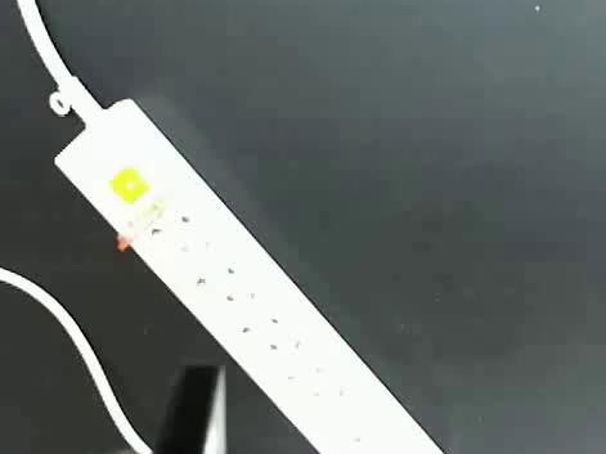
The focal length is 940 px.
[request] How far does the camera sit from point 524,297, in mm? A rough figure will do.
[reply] About 585 millimeters
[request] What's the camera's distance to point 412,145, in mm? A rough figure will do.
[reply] About 566 millimeters
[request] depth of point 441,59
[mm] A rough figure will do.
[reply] About 548 millimeters
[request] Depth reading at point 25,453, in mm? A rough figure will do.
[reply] About 683 millimeters
